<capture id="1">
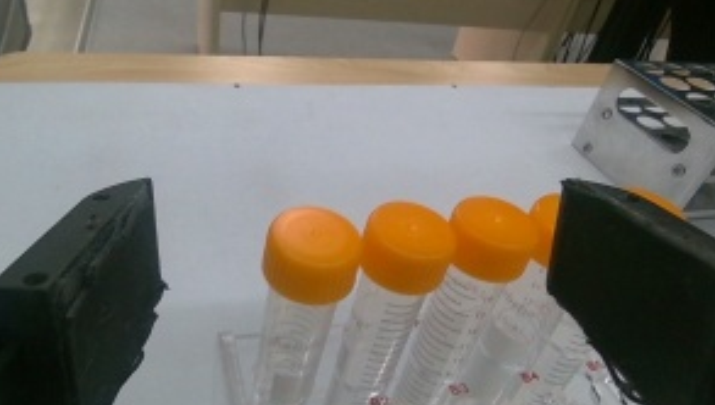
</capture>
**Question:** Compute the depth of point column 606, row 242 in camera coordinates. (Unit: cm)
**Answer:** approx. 9.0 centimetres

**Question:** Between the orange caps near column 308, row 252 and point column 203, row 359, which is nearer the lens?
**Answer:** the orange caps near column 308, row 252

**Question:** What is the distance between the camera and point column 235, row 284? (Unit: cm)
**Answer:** approx. 25.6 centimetres

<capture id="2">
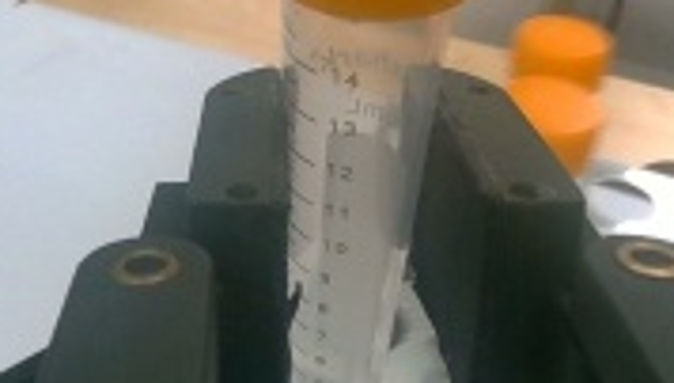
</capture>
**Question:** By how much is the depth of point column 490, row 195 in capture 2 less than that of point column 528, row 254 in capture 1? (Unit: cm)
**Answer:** 5.3 centimetres

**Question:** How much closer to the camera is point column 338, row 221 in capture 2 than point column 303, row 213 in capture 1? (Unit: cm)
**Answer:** 3.3 centimetres

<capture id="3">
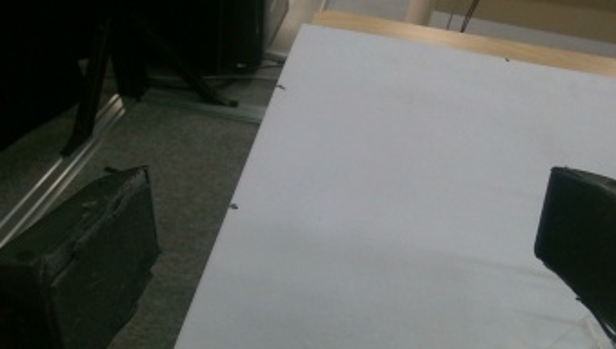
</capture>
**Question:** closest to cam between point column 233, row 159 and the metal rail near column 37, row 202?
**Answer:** the metal rail near column 37, row 202

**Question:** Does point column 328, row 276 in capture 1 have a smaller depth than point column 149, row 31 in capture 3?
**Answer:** yes

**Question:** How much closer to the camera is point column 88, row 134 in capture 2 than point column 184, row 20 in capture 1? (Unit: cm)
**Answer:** 197.5 centimetres

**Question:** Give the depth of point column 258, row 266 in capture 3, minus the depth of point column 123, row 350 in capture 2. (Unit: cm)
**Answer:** 12.1 centimetres

